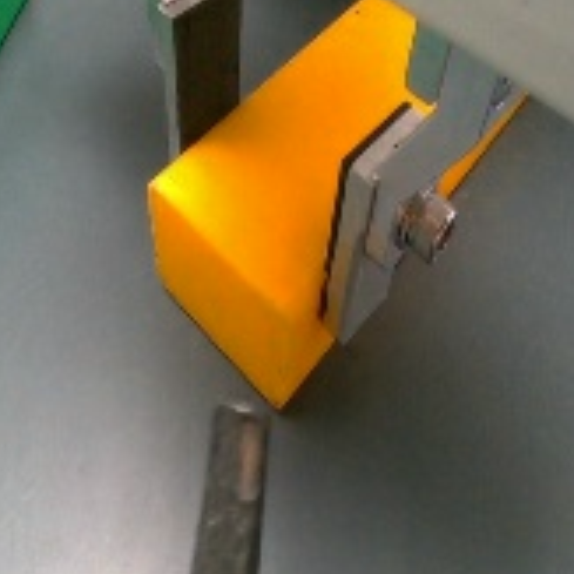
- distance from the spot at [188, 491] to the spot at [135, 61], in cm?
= 13.8
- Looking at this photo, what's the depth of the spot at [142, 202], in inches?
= 7.2
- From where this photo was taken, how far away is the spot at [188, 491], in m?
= 0.136
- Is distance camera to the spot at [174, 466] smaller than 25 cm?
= Yes.
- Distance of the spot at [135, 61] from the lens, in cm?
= 21.8
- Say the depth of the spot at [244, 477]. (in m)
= 0.065
